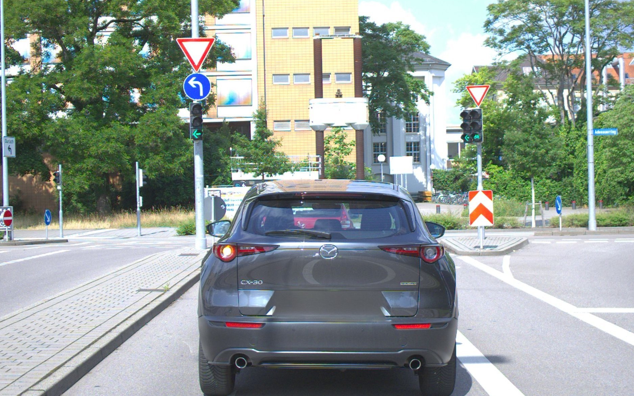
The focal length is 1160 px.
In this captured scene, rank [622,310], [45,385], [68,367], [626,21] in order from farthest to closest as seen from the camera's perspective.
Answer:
[626,21] > [622,310] > [68,367] > [45,385]

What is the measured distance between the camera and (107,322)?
11581mm

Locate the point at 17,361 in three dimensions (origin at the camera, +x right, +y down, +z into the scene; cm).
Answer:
(-235, 127, 906)

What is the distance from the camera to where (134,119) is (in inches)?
2520

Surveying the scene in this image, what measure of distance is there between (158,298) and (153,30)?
6178 cm

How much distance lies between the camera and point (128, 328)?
1117 centimetres

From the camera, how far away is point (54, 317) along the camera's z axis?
12.0m

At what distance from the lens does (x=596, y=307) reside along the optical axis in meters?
14.4

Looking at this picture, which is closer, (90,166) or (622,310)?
(622,310)

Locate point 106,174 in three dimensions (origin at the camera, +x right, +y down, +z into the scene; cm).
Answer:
(-1147, -127, 6302)

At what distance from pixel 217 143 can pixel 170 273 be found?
53.4 meters

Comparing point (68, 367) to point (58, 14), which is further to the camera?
point (58, 14)

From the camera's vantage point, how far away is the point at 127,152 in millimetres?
62822

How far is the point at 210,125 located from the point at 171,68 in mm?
7922

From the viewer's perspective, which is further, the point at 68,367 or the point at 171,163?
the point at 171,163

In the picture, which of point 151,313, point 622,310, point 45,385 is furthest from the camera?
point 622,310

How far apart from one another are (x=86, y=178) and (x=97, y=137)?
43.2 ft

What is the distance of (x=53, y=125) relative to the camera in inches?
2416

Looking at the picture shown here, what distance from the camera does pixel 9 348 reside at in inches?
381

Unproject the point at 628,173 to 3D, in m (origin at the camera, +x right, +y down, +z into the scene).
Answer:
(15.41, -1.19, 57.14)

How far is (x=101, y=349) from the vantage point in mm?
9704

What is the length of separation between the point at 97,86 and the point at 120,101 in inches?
114

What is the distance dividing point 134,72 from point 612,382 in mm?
56038
